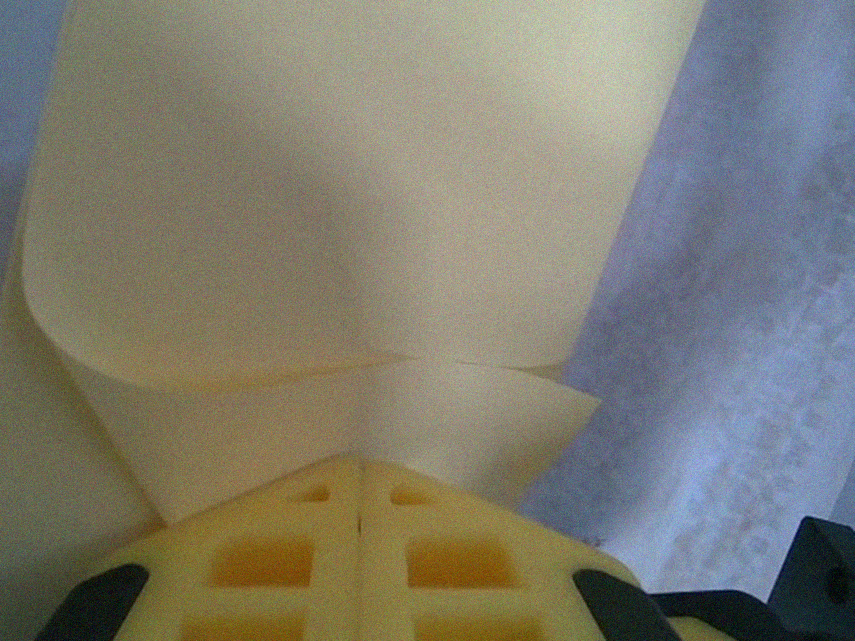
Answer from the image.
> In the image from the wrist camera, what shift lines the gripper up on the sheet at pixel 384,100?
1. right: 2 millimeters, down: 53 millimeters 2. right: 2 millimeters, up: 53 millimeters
2
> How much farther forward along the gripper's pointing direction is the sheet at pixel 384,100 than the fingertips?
7 millimeters
